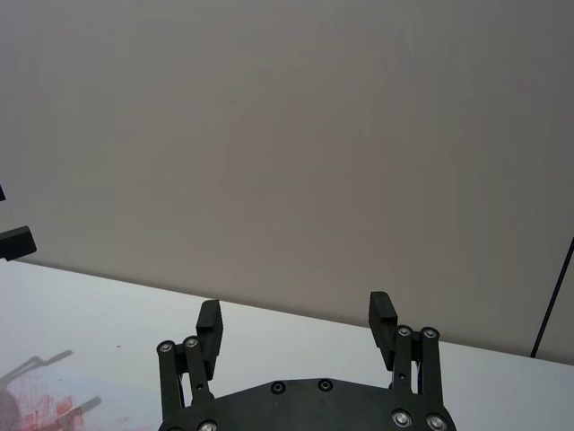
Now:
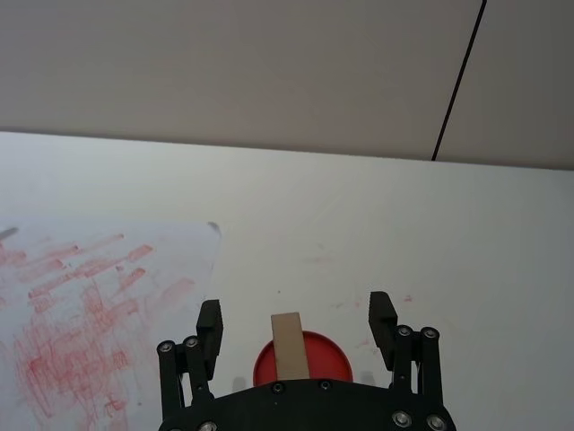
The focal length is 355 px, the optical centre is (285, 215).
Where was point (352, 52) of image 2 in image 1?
[444, 248]
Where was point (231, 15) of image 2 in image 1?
[327, 208]
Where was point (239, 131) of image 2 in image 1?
[320, 303]
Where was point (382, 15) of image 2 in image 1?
[476, 220]
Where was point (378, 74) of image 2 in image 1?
[471, 270]
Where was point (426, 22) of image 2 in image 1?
[523, 230]
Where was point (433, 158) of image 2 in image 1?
[532, 354]
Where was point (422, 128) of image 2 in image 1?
[520, 325]
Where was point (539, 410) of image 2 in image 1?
out of view
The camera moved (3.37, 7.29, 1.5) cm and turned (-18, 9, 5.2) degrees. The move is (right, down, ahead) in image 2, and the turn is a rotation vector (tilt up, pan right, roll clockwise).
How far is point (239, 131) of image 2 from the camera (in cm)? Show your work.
Match in image 1: (320, 303)
Lens distortion: small
With the camera's turn undone = (320, 303) rotated by (18, -9, -5.2) degrees = (266, 189)
Parallax in y = 189 - 131 = 58 px
Pixels from centre = 189 - 215 = -26 px
Depth = (focal length * move down - pixels from centre * move ahead) / parallax = (355 * 7.29 - (-26) * 1.5) / 58 = (2587.95 - (-39)) / 58 = 2626.95 / 58 = 45.3 cm
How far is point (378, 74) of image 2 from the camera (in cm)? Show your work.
Match in image 1: (471, 270)
Lens distortion: small
With the camera's turn undone = (471, 270) rotated by (18, -9, -5.2) degrees = (405, 144)
Parallax in y = 144 - 74 = 70 px
Pixels from centre = 144 - 215 = -71 px
Depth = (focal length * move down - pixels from centre * move ahead) / parallax = (355 * 7.29 - (-71) * 1.5) / 70 = (2587.95 - (-106.5)) / 70 = 2694.45 / 70 = 38.5 cm
